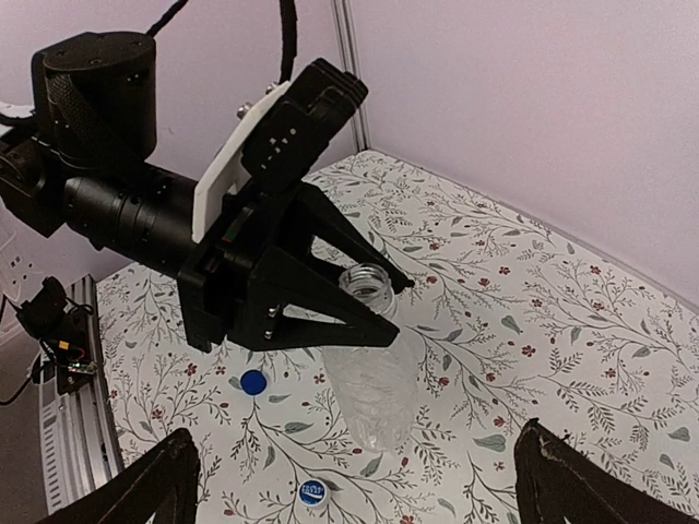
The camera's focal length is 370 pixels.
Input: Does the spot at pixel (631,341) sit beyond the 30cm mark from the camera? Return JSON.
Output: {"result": true}
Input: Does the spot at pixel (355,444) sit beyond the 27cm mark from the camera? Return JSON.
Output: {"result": true}
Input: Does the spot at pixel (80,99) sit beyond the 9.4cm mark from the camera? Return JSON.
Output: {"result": true}
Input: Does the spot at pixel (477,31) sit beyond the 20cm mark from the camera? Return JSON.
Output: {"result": true}
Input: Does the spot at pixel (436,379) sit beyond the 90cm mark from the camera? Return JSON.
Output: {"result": false}
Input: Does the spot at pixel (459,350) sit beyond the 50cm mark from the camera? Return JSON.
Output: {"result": false}
